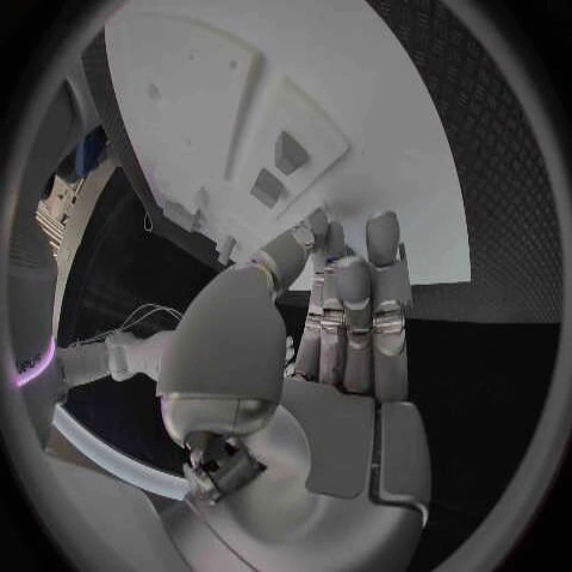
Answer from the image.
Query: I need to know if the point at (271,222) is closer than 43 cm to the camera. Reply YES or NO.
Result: YES
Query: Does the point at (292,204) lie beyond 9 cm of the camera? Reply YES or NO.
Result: YES
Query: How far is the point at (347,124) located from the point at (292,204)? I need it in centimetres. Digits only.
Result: 8.4
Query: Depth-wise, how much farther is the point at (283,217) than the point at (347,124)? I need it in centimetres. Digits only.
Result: 10.2
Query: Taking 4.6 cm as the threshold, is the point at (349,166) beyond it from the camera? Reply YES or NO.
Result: YES
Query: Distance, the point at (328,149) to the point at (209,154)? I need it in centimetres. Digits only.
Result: 10.6
